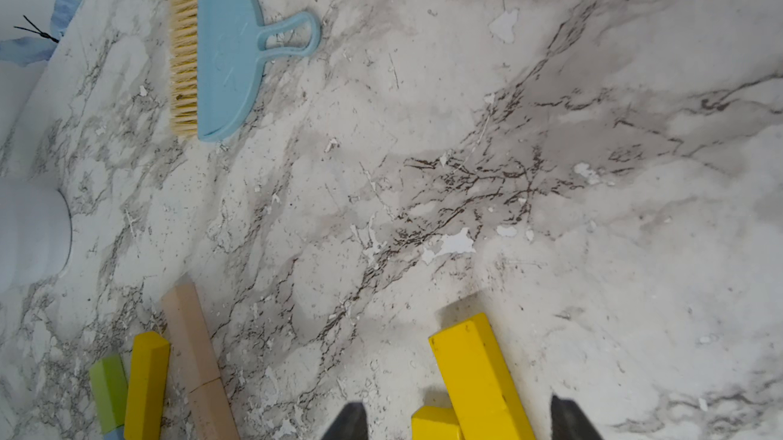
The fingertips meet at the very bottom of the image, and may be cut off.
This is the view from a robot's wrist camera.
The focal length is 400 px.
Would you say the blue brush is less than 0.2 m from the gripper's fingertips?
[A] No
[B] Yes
A
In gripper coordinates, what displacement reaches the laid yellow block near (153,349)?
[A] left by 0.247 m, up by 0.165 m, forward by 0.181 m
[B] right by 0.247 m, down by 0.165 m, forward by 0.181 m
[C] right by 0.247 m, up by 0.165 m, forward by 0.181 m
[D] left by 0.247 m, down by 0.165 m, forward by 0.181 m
D
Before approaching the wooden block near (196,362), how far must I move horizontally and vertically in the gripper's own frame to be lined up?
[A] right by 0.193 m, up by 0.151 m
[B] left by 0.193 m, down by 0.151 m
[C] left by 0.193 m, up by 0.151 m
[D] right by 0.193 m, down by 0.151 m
B
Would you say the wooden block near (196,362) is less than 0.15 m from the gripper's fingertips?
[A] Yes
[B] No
B
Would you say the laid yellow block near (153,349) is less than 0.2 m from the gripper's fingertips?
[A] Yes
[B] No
B
